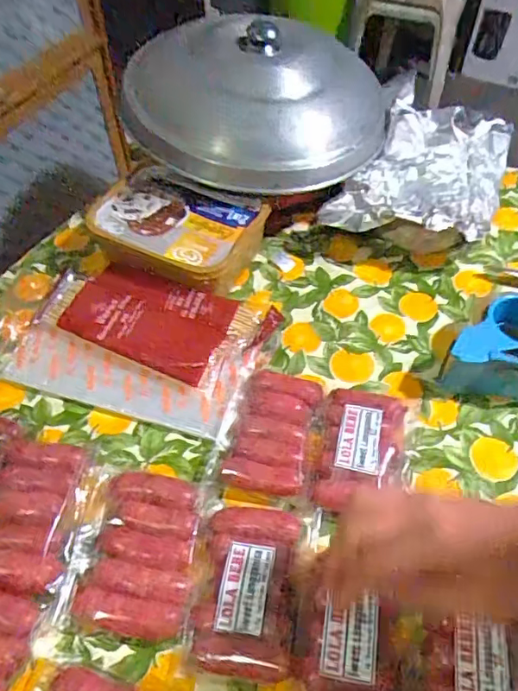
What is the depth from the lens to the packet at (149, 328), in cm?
63.3
